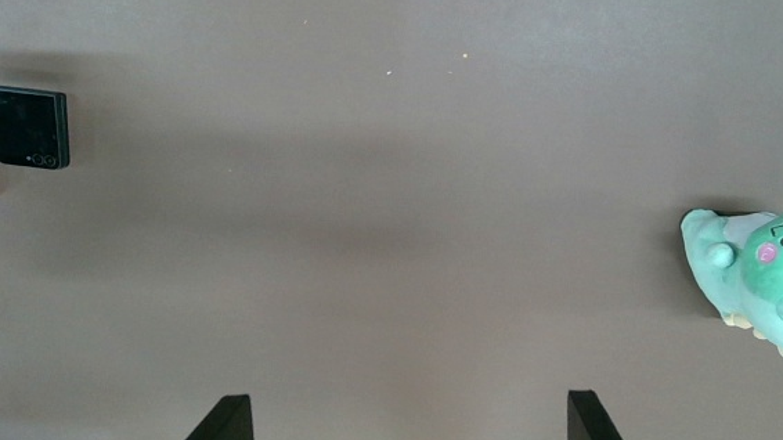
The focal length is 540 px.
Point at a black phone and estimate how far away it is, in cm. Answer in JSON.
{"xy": [32, 114], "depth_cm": 56.4}
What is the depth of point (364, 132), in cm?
56.9
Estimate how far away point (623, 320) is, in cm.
60.9
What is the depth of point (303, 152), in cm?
57.8
